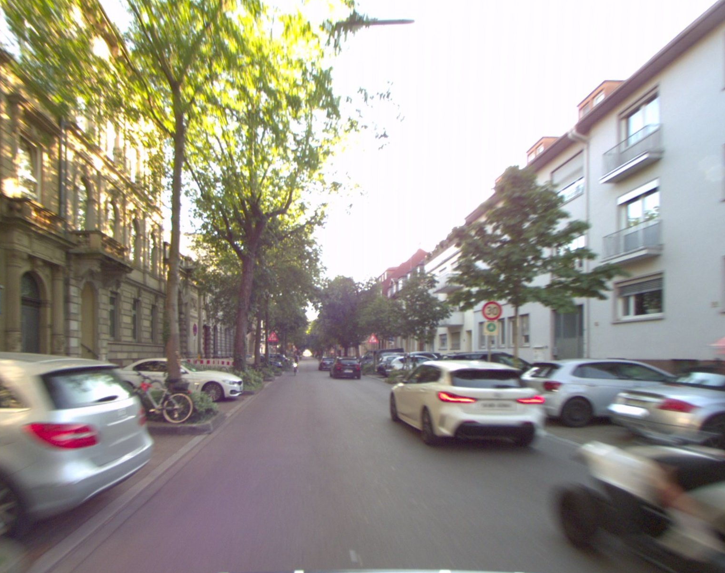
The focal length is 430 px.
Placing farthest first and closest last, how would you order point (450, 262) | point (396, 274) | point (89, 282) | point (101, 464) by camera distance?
point (396, 274)
point (450, 262)
point (89, 282)
point (101, 464)

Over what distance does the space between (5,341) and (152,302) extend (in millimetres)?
11708

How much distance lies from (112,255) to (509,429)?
49.8 feet

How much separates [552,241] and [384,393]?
966cm

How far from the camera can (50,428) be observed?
290 cm

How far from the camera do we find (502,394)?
21.4 feet

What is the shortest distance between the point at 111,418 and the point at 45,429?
0.73 meters

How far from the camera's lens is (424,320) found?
24.2m

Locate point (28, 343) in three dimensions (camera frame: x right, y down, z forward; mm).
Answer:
(-10502, 1722, 12087)

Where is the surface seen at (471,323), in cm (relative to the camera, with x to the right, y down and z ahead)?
(729, 283, 3127)

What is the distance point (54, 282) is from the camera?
42.8 feet

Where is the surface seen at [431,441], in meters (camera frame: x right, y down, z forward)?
(1.08, 2.50, 6.82)

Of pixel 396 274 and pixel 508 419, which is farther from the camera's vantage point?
pixel 396 274

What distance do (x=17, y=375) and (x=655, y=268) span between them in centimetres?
1764

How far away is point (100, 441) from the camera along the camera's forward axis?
333cm

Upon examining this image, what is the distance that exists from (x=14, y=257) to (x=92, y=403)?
10139 mm

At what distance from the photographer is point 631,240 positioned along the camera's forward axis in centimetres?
1721

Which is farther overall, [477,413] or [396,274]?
[396,274]

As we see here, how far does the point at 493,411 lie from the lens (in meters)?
6.38

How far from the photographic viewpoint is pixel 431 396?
7267 mm

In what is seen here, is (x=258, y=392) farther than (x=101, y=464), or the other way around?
(x=258, y=392)

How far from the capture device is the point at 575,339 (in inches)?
788

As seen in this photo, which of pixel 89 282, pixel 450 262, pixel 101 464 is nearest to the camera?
pixel 101 464
